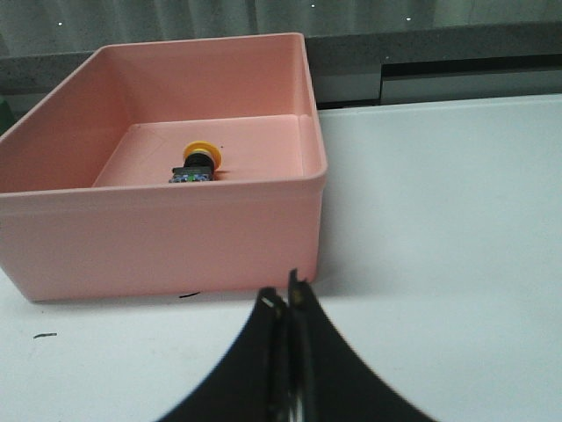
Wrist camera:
**Question:** Identify whichever of the pink bin near x=167, y=224 and the button near x=198, y=163 lies farther from the camera.
**Answer:** The button

**Question:** I need the actual distance from the pink bin near x=167, y=224 to the point at x=295, y=321, not the on-screen one.
**Answer:** 7.7 inches

**Question:** How far from the camera would you say the point at x=295, y=321 is?
**Answer:** 3.7 inches

**Question:** how far is it the point at x=459, y=380 to the button near x=198, y=163
**Answer:** 10.9 inches

**Question:** Estimate depth: the point at x=536, y=70.
**Answer:** 21.8 inches

